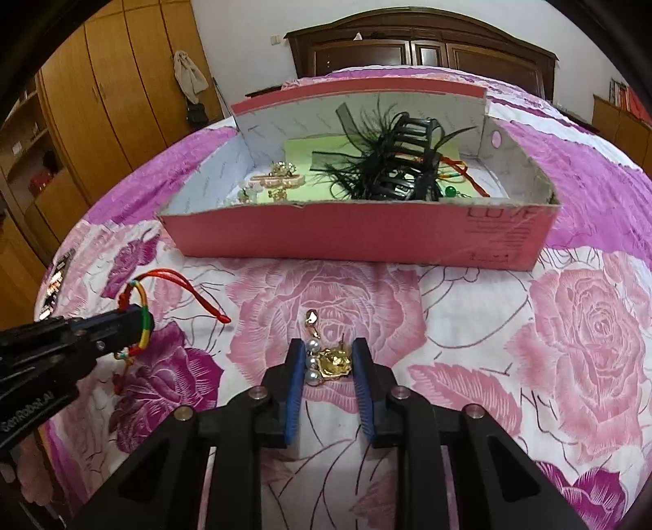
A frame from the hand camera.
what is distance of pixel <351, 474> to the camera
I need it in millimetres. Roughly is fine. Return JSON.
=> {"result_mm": 75}
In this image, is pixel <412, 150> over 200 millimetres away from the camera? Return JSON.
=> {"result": false}
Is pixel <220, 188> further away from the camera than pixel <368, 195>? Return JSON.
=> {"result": true}
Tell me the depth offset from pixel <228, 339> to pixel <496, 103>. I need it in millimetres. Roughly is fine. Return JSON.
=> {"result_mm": 347}
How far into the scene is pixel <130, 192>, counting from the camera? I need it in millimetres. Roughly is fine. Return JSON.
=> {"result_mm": 352}
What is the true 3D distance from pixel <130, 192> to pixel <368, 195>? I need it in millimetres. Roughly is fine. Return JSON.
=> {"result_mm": 478}
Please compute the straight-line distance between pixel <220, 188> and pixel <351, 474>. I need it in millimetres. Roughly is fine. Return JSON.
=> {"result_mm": 260}
